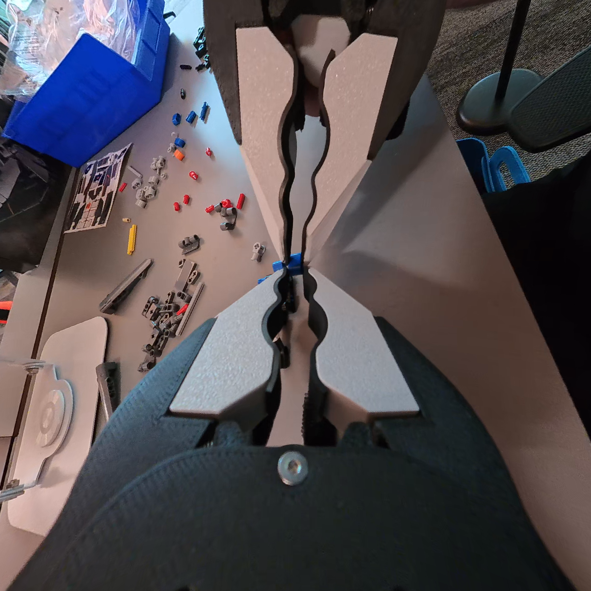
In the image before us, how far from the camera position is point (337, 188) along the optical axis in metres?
0.119

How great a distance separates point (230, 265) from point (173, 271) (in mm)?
83

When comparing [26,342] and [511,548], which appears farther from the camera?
[26,342]

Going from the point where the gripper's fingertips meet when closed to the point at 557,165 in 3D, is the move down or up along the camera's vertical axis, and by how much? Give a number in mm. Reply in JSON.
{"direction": "up", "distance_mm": 385}

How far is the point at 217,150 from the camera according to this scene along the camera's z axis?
29.0 cm

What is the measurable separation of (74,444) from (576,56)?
680mm

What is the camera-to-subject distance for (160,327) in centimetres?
24.7

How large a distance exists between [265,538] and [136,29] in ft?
2.039

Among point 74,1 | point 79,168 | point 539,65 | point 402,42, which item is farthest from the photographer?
point 539,65

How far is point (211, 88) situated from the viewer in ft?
1.099

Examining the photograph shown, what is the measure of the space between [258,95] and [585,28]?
1415mm

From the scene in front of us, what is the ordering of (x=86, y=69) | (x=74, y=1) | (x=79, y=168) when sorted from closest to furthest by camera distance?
1. (x=86, y=69)
2. (x=74, y=1)
3. (x=79, y=168)

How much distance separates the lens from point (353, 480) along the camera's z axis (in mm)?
47

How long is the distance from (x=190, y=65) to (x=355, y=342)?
1.669 ft

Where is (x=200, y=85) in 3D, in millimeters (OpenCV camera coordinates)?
(-134, -296, 350)

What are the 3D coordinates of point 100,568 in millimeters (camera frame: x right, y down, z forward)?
(-30, 42, 38)

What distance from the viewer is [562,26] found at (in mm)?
835

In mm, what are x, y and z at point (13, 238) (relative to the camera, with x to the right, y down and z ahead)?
(-511, -103, 449)

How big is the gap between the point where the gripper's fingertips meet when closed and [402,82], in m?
0.097

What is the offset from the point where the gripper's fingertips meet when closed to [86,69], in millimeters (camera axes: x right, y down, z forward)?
(-291, -299, 194)

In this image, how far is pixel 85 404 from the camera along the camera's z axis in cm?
28.2

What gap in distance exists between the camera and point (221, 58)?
10.6 cm

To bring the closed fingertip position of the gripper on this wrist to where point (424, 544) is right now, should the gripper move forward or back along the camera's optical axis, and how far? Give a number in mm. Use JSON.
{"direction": "back", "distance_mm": 112}

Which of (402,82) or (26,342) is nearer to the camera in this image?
(402,82)

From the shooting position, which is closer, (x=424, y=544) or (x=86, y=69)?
(x=424, y=544)

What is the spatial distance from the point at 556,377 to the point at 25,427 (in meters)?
0.540

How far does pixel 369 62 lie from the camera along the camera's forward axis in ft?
0.319
